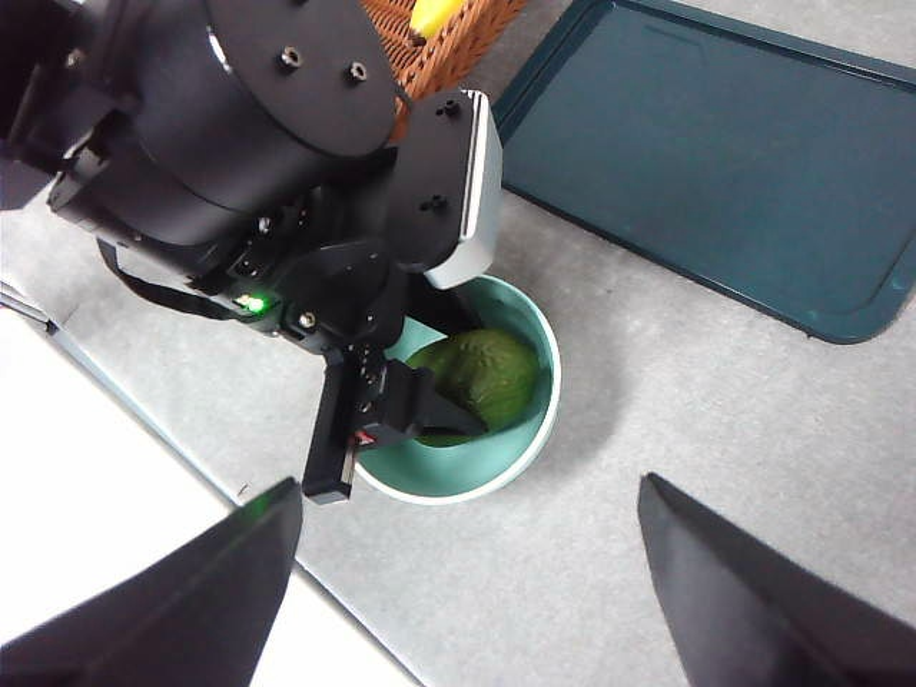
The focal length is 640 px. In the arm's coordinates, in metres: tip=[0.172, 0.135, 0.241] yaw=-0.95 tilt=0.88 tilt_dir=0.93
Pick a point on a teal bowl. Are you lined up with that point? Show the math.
Teal bowl: at (415, 473)
Spot straight below the gripper: (620, 594)
Gap right in the picture ≈ -0.094 m
Gap up in the picture ≈ 0.056 m
Picture right, in the arm's axes = (cos(yaw), sin(yaw)) = (cos(-0.95), sin(-0.95)) = (0.582, -0.813)
Picture up, in the arm's axes = (-sin(yaw), cos(yaw)) = (0.813, 0.582)
Move = gap right · picture right + gap up · picture up = -0.094 · (0.582, -0.813) + 0.056 · (0.813, 0.582) = (-0.009, 0.109) m
Goal = tip + move = (0.172, 0.135) + (-0.009, 0.109) = (0.163, 0.244) m
Length of the move = √((-0.009)² + 0.109²) = 0.109 m
Lined up (within 0.02 m)? 0.109 ≥ 0.02, so no
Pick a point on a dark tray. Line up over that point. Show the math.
Dark tray: at (730, 149)
Spot straight below the gripper: (620, 594)
Gap right in the picture ≈ 0.086 m
Gap up in the picture ≈ 0.239 m
Picture right, in the arm's axes = (cos(yaw), sin(yaw)) = (cos(-0.95), sin(-0.95)) = (0.582, -0.813)
Picture up, in the arm's axes = (-sin(yaw), cos(yaw)) = (0.813, 0.582)
Move = gap right · picture right + gap up · picture up = 0.086 · (0.582, -0.813) + 0.239 · (0.813, 0.582) = (0.244, 0.069) m
Goal = tip + move = (0.172, 0.135) + (0.244, 0.069) = (0.416, 0.204) m
Length of the move = √(0.244² + 0.069²) = 0.254 m
Lined up before moving (within 0.02 m)? 0.254 ≥ 0.02, so no
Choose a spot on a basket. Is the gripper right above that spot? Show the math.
Basket: at (434, 67)
Spot straight below the gripper: (620, 594)
Gap right in the picture ≈ -0.076 m
Gap up in the picture ≈ 0.293 m
Picture right, in the arm's axes = (cos(yaw), sin(yaw)) = (cos(-0.95), sin(-0.95)) = (0.582, -0.813)
Picture up, in the arm's axes = (-sin(yaw), cos(yaw)) = (0.813, 0.582)
Move = gap right · picture right + gap up · picture up = -0.076 · (0.582, -0.813) + 0.293 · (0.813, 0.582) = (0.194, 0.232) m
Goal = tip + move = (0.172, 0.135) + (0.194, 0.232) = (0.366, 0.367) m
Length of the move = √(0.194² + 0.232²) = 0.302 m
Lined up (within 0.02 m)? 0.302 ≥ 0.02, so no
